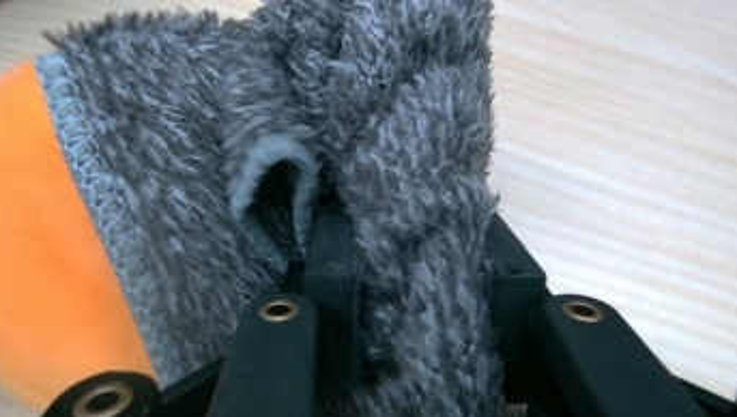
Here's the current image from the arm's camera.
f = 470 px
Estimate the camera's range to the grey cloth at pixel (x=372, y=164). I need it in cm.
8.3
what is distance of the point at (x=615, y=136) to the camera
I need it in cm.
25.0
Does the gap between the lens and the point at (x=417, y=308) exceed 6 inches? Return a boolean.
false
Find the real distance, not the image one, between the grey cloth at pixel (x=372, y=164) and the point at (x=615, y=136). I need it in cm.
21.5
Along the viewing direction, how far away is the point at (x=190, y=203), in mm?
91
